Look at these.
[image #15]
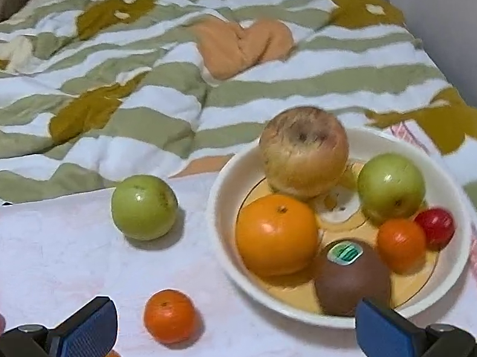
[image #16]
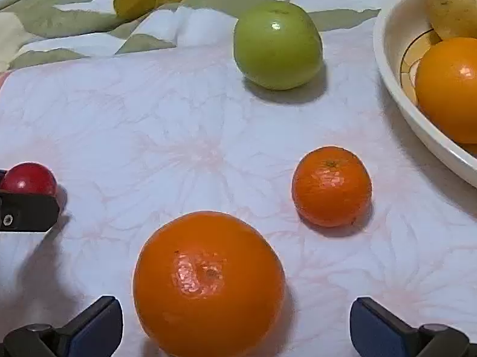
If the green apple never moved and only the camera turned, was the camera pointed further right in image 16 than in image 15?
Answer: no
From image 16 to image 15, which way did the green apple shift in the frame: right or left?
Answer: left
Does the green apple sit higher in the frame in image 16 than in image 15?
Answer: yes
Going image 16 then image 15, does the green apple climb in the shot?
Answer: no
